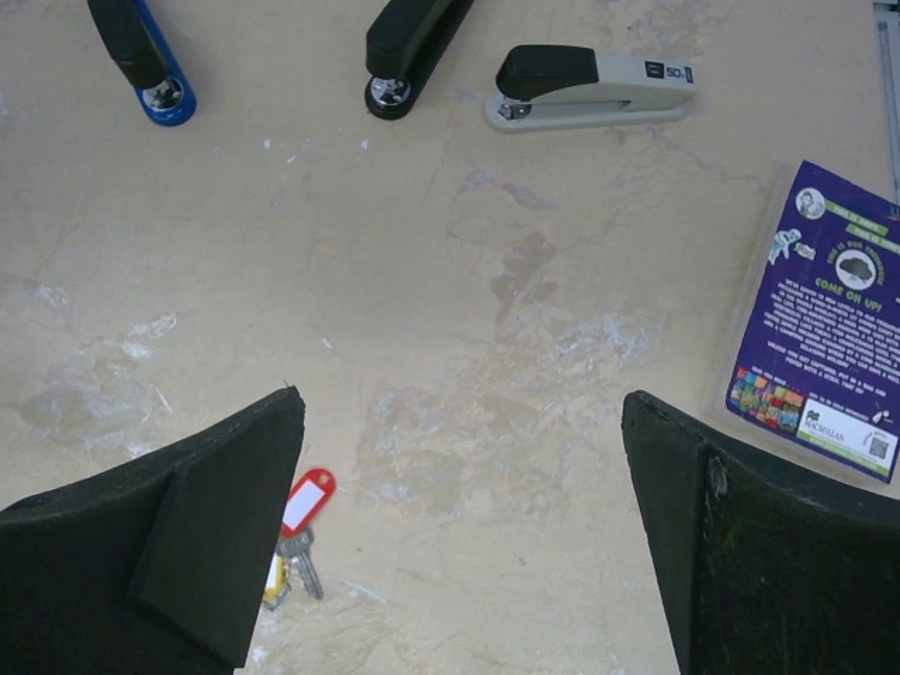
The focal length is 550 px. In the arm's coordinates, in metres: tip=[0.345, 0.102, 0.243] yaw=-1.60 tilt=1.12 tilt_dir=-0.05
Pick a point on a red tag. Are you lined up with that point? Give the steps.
Red tag: pixel (317, 485)
Spot straight below the gripper: (442, 444)
Offset right in the picture ≈ -0.082 m
Offset up in the picture ≈ -0.026 m
Picture right, in the arm's axes = (cos(yaw), sin(yaw)) = (cos(-1.60), sin(-1.60)) = (-0.029, -1.000)
Picture up, in the arm's axes = (-sin(yaw), cos(yaw)) = (1.000, -0.029)
Move = offset right · picture right + offset up · picture up = -0.082 · (-0.029, -1.000) + (-0.026) · (1.000, -0.029) = (-0.024, 0.083) m
New position = tip + move = (0.345, 0.102) + (-0.024, 0.083) = (0.321, 0.185) m
Length of the move = √((-0.024)² + 0.083²) = 0.086 m
Lined up (within 0.02 m)? 0.086 ≥ 0.02, so no
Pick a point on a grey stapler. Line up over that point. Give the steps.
Grey stapler: pixel (554, 85)
Spot straight below the gripper: (442, 444)
Offset right in the picture ≈ 0.075 m
Offset up in the picture ≈ 0.237 m
Picture right, in the arm's axes = (cos(yaw), sin(yaw)) = (cos(-1.60), sin(-1.60)) = (-0.029, -1.000)
Picture up, in the arm's axes = (-sin(yaw), cos(yaw)) = (1.000, -0.029)
Move = offset right · picture right + offset up · picture up = 0.075 · (-0.029, -1.000) + 0.237 · (1.000, -0.029) = (0.235, -0.082) m
New position = tip + move = (0.345, 0.102) + (0.235, -0.082) = (0.580, 0.020) m
Length of the move = √(0.235² + (-0.082)²) = 0.249 m
Lined up before the move (within 0.02 m)? 0.249 ≥ 0.02, so no
